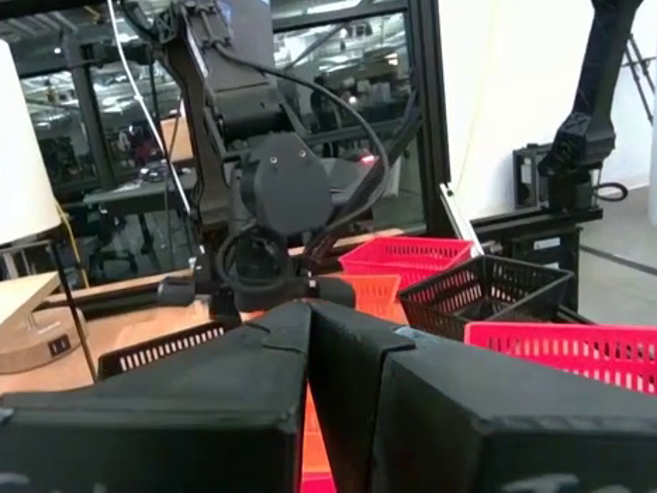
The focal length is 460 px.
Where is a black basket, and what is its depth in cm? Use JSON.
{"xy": [494, 288], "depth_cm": 54.4}
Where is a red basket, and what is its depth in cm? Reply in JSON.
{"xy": [647, 359], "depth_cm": 34.0}
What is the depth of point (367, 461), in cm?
6.8
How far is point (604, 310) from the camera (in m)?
1.75
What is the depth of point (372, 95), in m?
3.28
